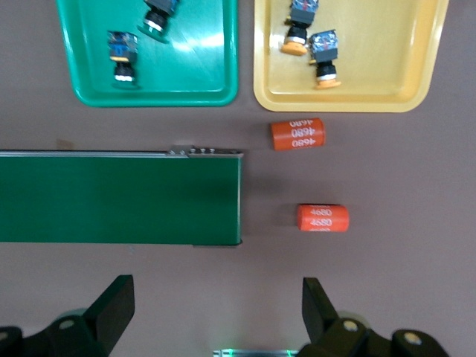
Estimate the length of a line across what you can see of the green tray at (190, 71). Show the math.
Physical size: about 25.4 cm
Edges: (66, 53), (236, 53)
Size in the image = 236 - 66 = 170 px
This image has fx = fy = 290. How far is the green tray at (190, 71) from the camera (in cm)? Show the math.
Distance = focal length * physical size / size in the image = 290 * 25.4 / 170 = 43.3 cm
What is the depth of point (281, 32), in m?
0.43
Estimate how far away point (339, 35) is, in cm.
43.4
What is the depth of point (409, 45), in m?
0.43
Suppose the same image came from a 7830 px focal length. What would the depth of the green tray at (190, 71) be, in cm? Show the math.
Distance = focal length * physical size / size in the image = 7830 * 25.4 / 170 = 1169.9 cm
